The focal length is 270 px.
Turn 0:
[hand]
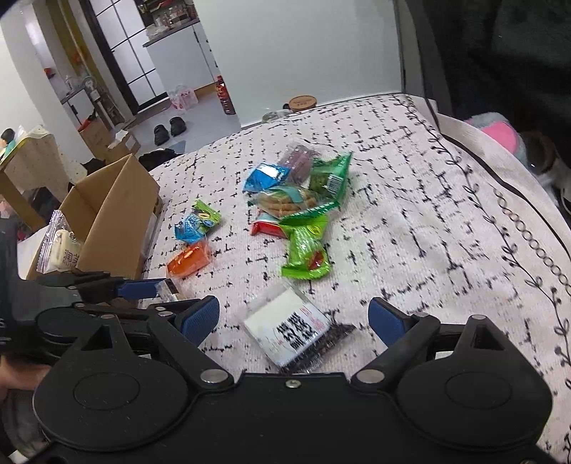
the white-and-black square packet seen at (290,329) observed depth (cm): 17
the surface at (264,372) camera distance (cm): 18
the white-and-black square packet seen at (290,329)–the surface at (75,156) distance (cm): 189
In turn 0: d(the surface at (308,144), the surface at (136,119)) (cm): 305
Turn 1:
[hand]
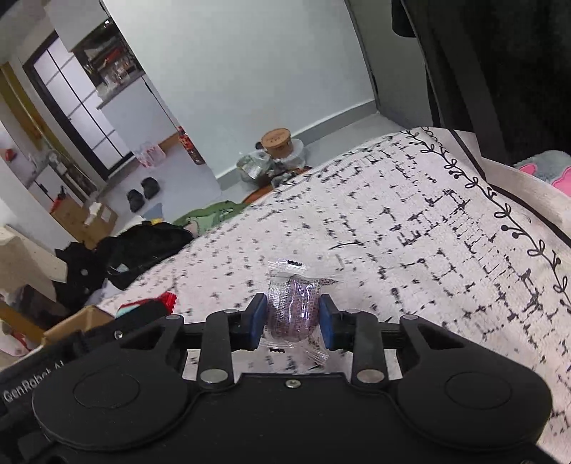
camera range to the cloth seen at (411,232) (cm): 22
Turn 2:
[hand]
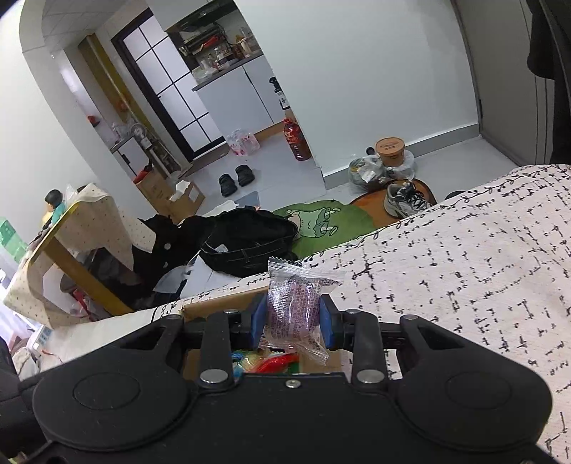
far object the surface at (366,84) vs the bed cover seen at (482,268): surface at (366,84)
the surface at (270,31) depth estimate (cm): 85
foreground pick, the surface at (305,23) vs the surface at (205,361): surface at (205,361)
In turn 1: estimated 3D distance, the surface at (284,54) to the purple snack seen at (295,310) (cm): 117
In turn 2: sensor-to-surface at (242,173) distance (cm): 176
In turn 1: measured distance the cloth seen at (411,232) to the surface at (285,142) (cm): 95
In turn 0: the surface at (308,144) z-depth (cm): 31
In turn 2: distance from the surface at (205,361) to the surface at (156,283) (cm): 140
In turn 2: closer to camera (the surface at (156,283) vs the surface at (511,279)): surface at (511,279)
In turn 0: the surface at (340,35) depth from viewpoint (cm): 100
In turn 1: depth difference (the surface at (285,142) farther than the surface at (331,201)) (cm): 79
